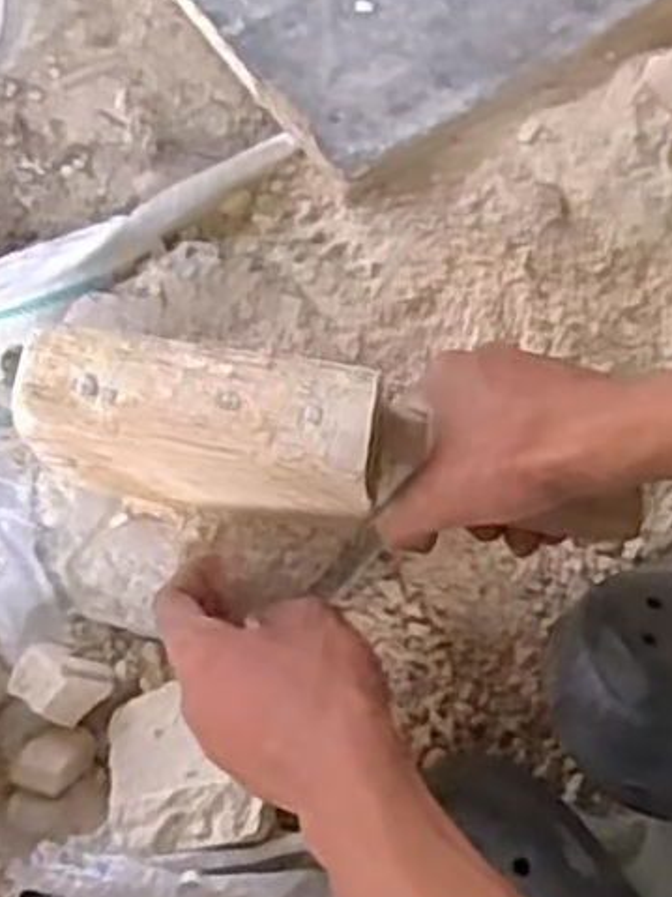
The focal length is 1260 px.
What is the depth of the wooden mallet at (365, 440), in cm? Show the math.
Endpoints: (11, 404), (640, 492)
True span ≈ 25.6 cm
Apparent span = √((640 - 11)² + (492 - 404)²) = 635 px
Distance from the camera = focal length · true span / apparent span = 1260 · 25.6 / 635 = 50.8 cm
